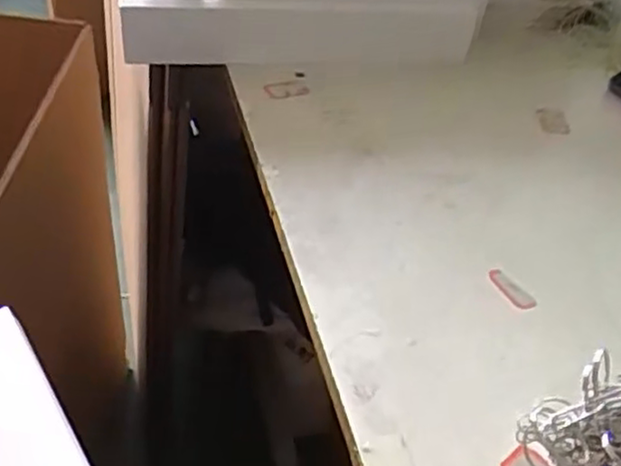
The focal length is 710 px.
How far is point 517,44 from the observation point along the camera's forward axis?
67.5cm

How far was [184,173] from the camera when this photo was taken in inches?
34.39

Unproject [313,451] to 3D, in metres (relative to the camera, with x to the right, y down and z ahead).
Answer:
(0.004, 0.329, 1.041)

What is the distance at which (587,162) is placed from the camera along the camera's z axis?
1.841 feet

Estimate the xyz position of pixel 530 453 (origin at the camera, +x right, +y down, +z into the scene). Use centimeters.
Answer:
(11.3, 11.3, 35.6)

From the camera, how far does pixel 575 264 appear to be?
1.601ft

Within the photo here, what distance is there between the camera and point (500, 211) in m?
0.51

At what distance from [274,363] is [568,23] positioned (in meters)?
0.59

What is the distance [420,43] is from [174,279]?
56.2 cm

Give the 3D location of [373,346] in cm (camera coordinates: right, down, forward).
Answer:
(3.7, 6.5, 40.5)

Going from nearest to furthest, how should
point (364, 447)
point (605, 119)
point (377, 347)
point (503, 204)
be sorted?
point (364, 447) → point (377, 347) → point (503, 204) → point (605, 119)

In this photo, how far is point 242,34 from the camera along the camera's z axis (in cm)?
58.9

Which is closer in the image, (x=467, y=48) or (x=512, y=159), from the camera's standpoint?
(x=512, y=159)

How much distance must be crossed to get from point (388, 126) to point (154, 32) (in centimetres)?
21.1

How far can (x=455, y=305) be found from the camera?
1.429 ft

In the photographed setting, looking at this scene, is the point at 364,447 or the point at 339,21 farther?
the point at 339,21

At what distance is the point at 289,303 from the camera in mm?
974

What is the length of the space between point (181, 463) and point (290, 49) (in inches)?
29.32

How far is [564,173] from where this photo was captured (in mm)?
552

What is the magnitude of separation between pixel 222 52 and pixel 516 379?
368mm

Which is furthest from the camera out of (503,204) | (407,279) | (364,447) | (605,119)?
(605,119)

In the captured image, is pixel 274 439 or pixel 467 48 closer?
pixel 467 48

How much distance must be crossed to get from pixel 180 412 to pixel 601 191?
0.76 m
